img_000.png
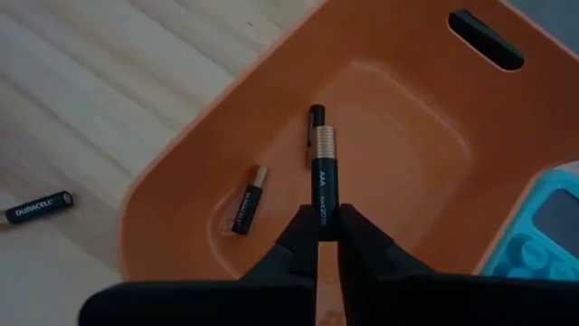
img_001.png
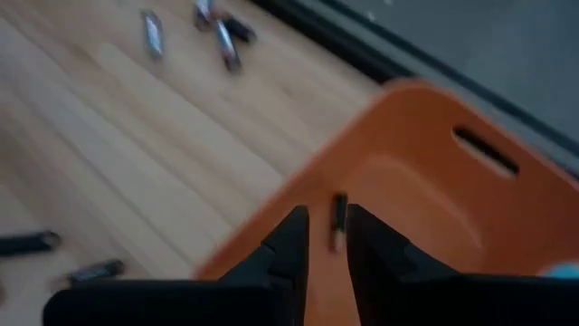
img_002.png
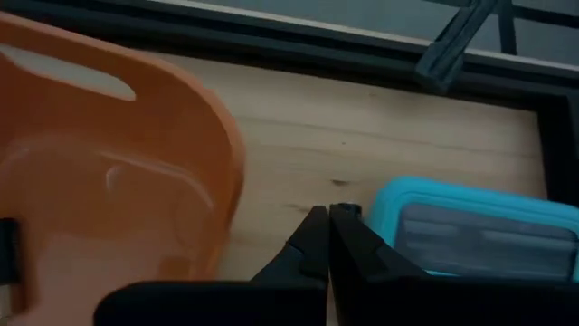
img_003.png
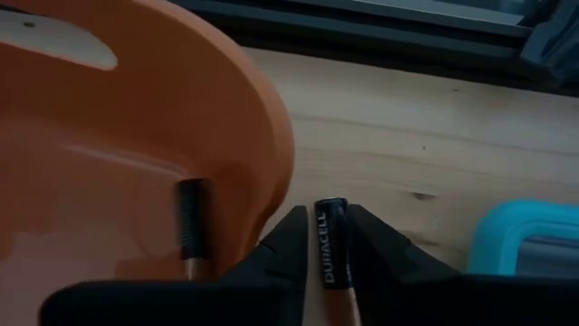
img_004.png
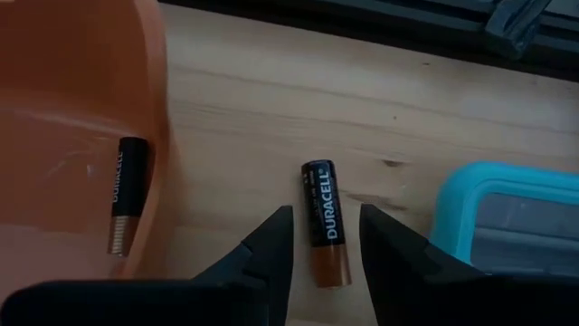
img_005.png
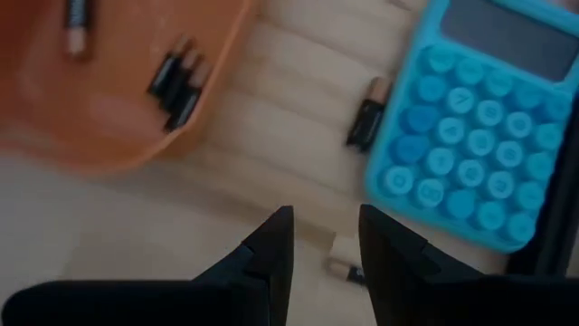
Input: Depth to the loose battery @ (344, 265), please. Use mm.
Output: 186 millimeters.
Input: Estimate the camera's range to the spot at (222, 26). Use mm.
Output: 194 millimeters.
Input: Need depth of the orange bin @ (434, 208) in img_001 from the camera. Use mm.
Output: 232 millimeters.
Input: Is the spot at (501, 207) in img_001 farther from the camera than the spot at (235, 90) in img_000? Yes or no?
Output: Yes.
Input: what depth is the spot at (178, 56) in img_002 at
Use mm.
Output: 176 millimeters.
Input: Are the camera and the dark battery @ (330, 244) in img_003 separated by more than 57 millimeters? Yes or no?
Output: Yes.
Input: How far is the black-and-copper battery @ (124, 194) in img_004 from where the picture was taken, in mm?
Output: 107 millimeters.
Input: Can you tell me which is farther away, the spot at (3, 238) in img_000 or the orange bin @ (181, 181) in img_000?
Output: The spot at (3, 238) in img_000.
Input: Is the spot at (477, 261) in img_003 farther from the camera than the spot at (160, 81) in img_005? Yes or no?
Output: No.
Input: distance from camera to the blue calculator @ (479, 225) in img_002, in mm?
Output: 137 millimeters.
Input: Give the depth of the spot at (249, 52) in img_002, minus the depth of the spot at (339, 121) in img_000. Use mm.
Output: -31 millimeters.
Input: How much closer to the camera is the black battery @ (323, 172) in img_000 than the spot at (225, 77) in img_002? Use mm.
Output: 69 millimeters.
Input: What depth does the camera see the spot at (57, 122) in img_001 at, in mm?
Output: 244 millimeters.
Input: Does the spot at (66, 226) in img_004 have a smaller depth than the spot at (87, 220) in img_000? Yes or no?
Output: Yes.
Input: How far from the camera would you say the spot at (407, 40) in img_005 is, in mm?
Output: 202 millimeters.
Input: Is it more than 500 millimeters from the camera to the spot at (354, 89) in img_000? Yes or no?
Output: No.
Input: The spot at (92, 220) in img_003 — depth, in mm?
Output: 111 millimeters.
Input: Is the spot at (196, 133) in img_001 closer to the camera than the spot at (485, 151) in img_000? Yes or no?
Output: No.
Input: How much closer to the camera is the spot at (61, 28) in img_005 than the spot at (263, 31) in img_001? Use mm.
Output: 112 millimeters.
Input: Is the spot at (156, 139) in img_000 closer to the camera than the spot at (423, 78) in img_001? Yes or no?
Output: Yes.
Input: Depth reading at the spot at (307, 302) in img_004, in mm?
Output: 111 millimeters.
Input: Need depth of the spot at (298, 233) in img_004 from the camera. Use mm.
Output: 119 millimeters.
